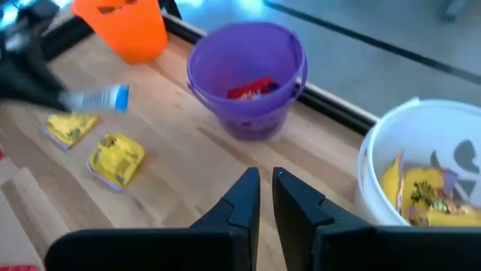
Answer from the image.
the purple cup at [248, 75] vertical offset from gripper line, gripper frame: up 0.7 cm
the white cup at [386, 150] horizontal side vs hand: right
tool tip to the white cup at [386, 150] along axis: 15.2 cm
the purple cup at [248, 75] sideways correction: left 0.6 cm
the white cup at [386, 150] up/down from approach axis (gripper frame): down 5.5 cm
